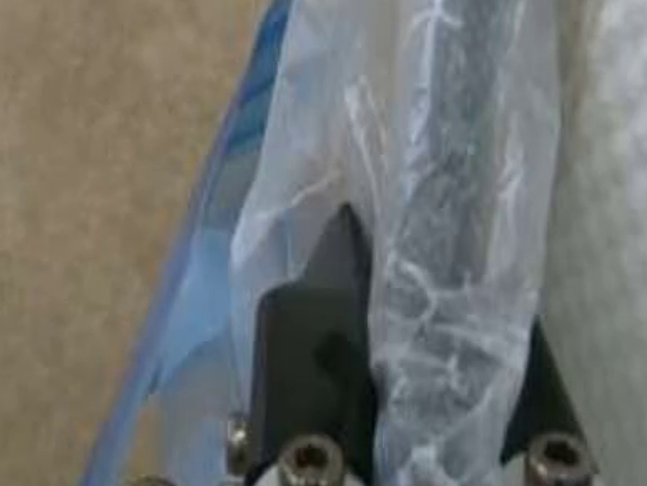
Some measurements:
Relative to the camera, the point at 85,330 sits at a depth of 454 millimetres.
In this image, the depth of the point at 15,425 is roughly 418 millimetres.
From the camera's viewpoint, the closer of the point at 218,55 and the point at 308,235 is the point at 308,235.
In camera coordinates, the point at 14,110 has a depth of 534 millimetres.
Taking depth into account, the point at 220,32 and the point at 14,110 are 157 millimetres apart.
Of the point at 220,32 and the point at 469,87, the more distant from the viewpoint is the point at 220,32.
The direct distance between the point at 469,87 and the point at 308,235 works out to 35 millimetres.
